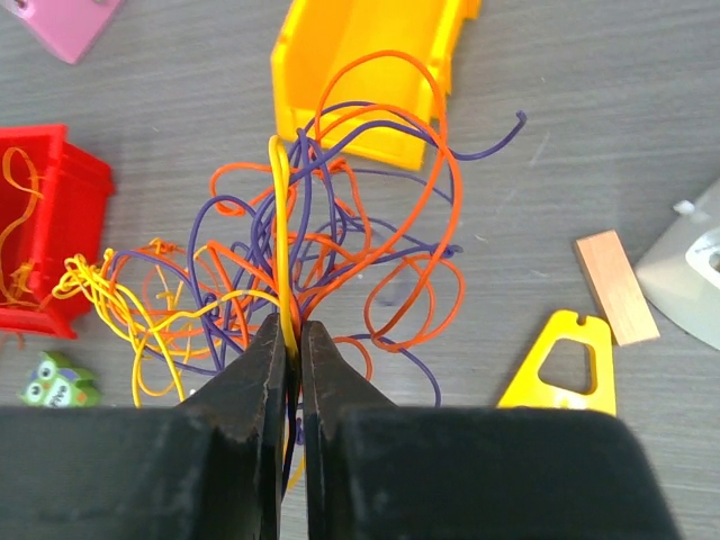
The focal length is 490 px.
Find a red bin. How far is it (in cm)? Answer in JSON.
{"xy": [61, 231], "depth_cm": 41.1}
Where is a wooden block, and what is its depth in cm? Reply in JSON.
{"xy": [611, 278], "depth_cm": 32.5}
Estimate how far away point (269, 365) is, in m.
0.102
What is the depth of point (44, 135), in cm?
41.1
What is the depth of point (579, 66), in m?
0.366
